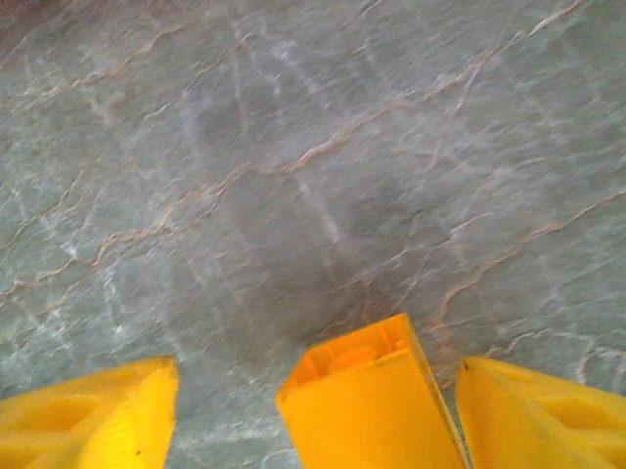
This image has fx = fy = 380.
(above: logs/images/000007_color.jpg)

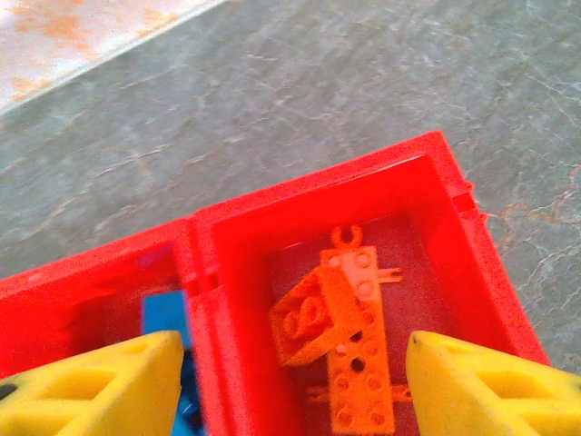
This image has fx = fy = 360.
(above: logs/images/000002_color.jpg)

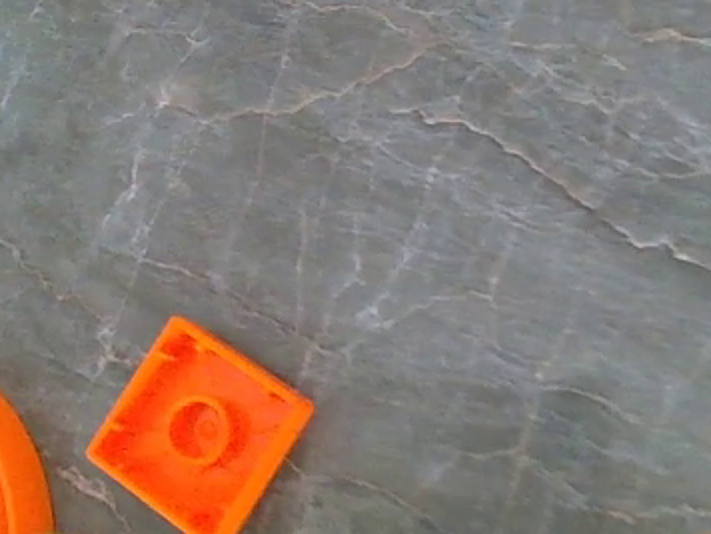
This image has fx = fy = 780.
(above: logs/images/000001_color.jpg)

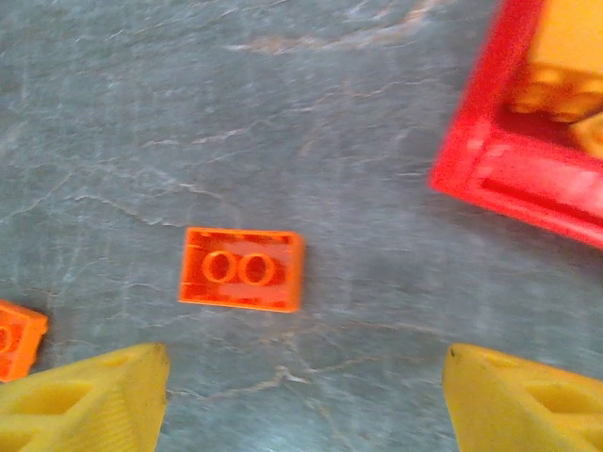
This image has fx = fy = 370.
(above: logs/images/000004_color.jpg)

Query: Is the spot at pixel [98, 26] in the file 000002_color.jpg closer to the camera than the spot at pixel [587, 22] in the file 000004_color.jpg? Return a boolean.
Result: False
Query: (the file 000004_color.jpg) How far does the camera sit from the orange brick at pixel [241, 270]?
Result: 151 mm
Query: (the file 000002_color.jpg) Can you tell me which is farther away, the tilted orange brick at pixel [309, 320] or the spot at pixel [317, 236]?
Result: The spot at pixel [317, 236]
